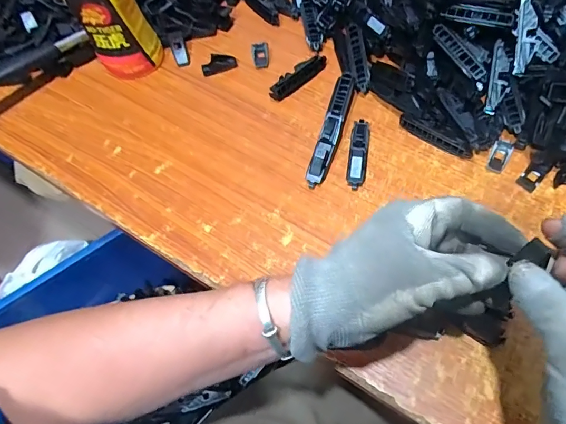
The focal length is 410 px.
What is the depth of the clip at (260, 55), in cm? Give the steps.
Edge pixels: (259, 42), (262, 68)
True size ≈ 3.2 cm
Size in pixels = √((262 - 259)² + (68 - 42)²) = 26 px
Distance = focal length × true size / size in pixels = 410 × 3.2 / 26 = 50.5 cm
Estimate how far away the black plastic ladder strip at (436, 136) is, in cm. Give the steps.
Edge pixels: (400, 116), (472, 152)
True size ≈ 8.4 cm
Size in pixels = √((472 - 400)² + (152 - 116)²) = 80 px
Distance = focal length × true size / size in pixels = 410 × 8.4 / 80 = 43.0 cm
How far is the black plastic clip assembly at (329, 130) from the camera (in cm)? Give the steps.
Edge pixels: (349, 74), (312, 188)
True size ≈ 12.5 cm
Size in pixels = √((349 - 312)² + (188 - 74)²) = 120 px
Distance = focal length × true size / size in pixels = 410 × 12.5 / 120 = 42.7 cm
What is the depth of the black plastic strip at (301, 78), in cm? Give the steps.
Edge pixels: (270, 97), (325, 56)
True size ≈ 7.9 cm
Size in pixels = √((325 - 270)² + (97 - 56)²) = 69 px
Distance = focal length × true size / size in pixels = 410 × 7.9 / 69 = 46.9 cm
